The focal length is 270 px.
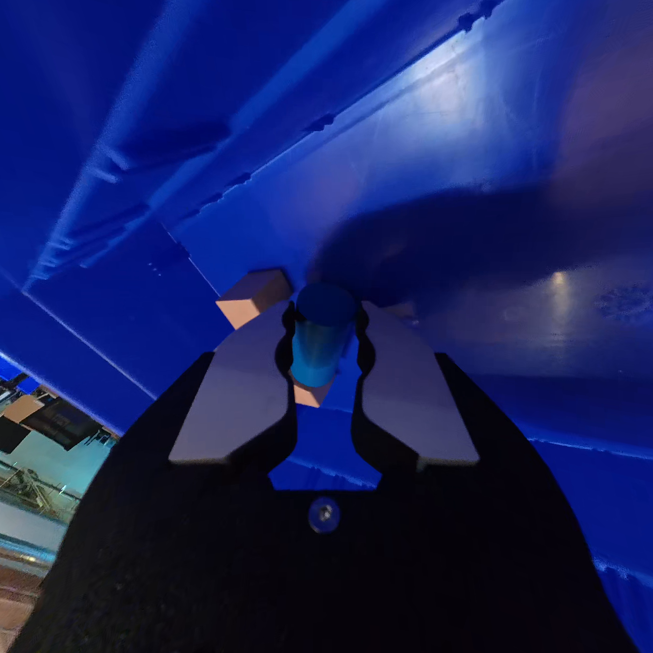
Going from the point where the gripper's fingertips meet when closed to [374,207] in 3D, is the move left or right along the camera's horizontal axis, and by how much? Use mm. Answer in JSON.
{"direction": "right", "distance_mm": 19}

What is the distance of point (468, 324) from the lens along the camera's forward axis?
12.5cm

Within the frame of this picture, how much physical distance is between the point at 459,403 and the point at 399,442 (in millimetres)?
22

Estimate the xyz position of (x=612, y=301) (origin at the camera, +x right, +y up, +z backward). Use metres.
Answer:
(0.098, 0.009, -0.094)

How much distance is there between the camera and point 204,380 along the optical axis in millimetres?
82

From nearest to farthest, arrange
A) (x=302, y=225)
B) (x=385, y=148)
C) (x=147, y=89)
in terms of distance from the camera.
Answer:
1. (x=147, y=89)
2. (x=385, y=148)
3. (x=302, y=225)

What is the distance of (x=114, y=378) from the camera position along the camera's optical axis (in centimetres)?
15.6

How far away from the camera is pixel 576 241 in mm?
87

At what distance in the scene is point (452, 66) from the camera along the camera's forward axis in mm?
73

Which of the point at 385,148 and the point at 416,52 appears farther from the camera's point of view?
the point at 385,148

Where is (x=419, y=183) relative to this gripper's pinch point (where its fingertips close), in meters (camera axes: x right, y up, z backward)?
(0.033, 0.039, 0.048)

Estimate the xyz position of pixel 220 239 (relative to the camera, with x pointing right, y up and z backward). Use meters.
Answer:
(-0.062, 0.051, -0.160)

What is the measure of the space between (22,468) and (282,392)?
7.105 m

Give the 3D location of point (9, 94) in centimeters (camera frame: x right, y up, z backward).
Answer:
(-3.2, 2.3, -2.8)

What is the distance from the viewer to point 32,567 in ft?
14.612

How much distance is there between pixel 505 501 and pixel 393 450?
23 millimetres

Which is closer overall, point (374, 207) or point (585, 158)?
point (585, 158)

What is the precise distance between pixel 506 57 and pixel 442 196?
35 mm

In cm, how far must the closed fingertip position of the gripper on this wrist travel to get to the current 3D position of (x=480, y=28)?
10.5

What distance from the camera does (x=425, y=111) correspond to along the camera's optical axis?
8.2cm

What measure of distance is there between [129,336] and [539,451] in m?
0.240

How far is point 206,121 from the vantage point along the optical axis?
4.9 cm

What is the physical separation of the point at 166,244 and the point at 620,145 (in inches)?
8.09

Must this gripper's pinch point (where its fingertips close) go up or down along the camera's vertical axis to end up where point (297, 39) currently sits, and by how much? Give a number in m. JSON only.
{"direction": "up", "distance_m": 0.030}

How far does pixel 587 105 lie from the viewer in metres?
0.068

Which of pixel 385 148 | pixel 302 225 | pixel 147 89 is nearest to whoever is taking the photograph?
pixel 147 89

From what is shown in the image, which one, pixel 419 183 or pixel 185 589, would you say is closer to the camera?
pixel 185 589
